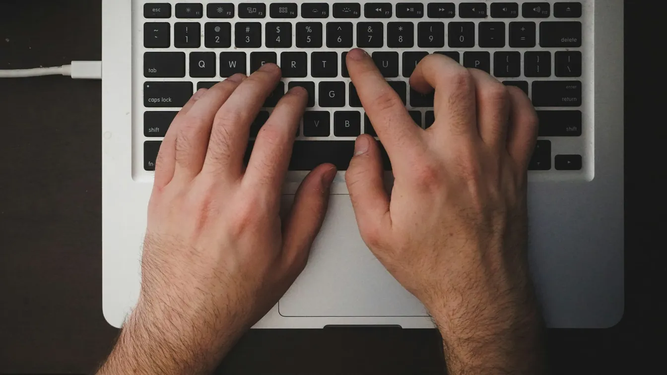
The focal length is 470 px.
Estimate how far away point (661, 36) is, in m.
0.333
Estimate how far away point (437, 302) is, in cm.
28.9
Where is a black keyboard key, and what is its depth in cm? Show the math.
Location: (557, 93)
Edges: (532, 93), (581, 93)
Apparent size = 581 - 532 = 49 px
Physical size ≈ 3.0 cm
Depth = focal length * physical size / apparent size = 470 * 3.0 / 49 = 28.8 cm
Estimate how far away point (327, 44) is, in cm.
28.5
